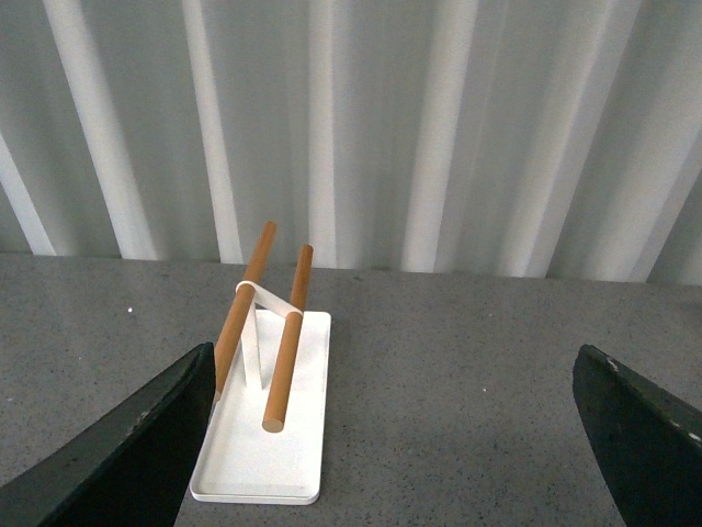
Given 40 inches, is the point at <302, 64> nearer the camera than that? True or false?
True

Say the depth of the point at <98, 205>. Tell me briefly.
Depth: 25.9 inches.

Say the depth of the point at <641, 169>. Answer in a sentence.
That's 23.3 inches.

